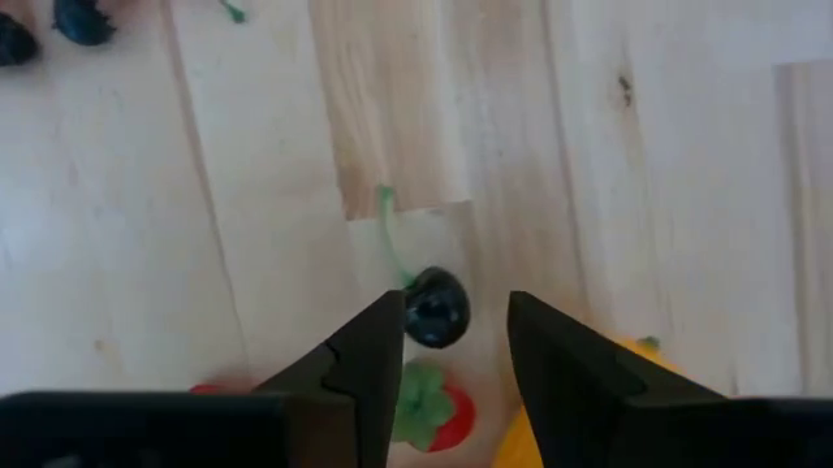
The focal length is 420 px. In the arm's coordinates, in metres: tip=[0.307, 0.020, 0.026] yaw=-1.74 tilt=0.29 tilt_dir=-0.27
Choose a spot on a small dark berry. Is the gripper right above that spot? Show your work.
Small dark berry: at (437, 310)
Going straight down, the gripper lands at: (450, 289)
Gap right in the picture ≈ -0.004 m
Gap up in the picture ≈ -0.006 m
Picture right, in the arm's axes = (cos(yaw), sin(yaw)) = (cos(-1.74), sin(-1.74)) = (-0.168, -0.986)
Picture up, in the arm's axes = (-sin(yaw), cos(yaw)) = (0.986, -0.168)
Move = gap right * picture right + gap up * picture up = -0.004 * (-0.168, -0.986) + (-0.006) * (0.986, -0.168) = (-0.005, 0.005) m
New position = tip + move = (0.307, 0.020) + (-0.005, 0.005) = (0.302, 0.025) m
Length of the move = sqrt((-0.005)^2 + 0.005^2) = 0.007 m
Lined up (within 0.02 m)? 0.007 < 0.02, so yes
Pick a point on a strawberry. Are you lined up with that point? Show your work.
Strawberry: at (437, 406)
Going straight down, the gripper lands at: (450, 289)
Gap right in the picture ≈ -0.003 m
Gap up in the picture ≈ -0.039 m
Picture right, in the arm's axes = (cos(yaw), sin(yaw)) = (cos(-1.74), sin(-1.74)) = (-0.168, -0.986)
Picture up, in the arm's axes = (-sin(yaw), cos(yaw)) = (0.986, -0.168)
Move = gap right * picture right + gap up * picture up = -0.003 * (-0.168, -0.986) + (-0.039) * (0.986, -0.168) = (-0.038, 0.010) m
New position = tip + move = (0.307, 0.020) + (-0.038, 0.010) = (0.269, 0.030) m
Length of the move = sqrt((-0.038)^2 + 0.010^2) = 0.039 m
Lined up (within 0.02 m)? 0.039 >= 0.02, so no
